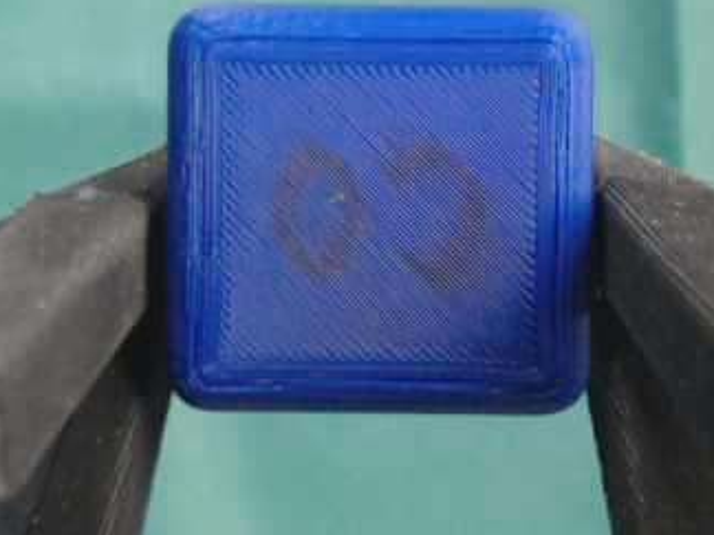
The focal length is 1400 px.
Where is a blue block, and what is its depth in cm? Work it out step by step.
Pixel: (382, 177)
Edge pixels: (171, 206), (591, 211)
Apparent size = sqrt((591 - 171)^2 + (211 - 206)^2) = 420 px
Real size: about 4.2 cm
Distance from the camera = focal length * real size / apparent size = 1400 * 4.2 / 420 = 14.0 cm
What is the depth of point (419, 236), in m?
0.14
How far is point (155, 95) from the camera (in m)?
0.43
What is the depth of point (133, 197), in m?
0.14
